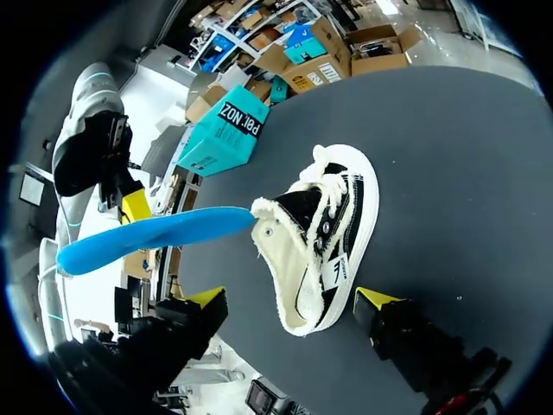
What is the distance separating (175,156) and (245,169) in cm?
265.0

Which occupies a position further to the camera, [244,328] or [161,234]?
[244,328]

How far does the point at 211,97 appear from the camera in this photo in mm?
1311

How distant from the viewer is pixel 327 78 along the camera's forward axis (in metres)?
1.059

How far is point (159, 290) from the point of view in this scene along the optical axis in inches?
42.05

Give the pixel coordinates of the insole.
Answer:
(155, 237)

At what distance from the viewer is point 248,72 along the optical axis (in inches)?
88.01

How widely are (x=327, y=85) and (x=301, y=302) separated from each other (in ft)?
1.647

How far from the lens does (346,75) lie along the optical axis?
997mm

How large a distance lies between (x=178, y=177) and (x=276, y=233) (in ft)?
4.632

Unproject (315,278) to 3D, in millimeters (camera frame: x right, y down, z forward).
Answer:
(27, 56, 168)

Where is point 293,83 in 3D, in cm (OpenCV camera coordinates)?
(4.3, -116.3, 122.4)

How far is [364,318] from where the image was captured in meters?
0.081

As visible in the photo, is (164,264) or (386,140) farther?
(164,264)

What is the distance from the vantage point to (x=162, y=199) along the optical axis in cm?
128.0

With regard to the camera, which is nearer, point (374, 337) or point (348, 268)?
point (374, 337)

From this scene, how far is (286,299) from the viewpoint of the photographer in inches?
8.62

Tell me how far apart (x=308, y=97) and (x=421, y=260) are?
0.465 meters

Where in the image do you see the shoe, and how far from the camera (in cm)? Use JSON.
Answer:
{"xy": [324, 237], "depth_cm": 17.4}

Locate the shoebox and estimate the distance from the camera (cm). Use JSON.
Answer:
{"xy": [230, 126], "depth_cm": 42.9}
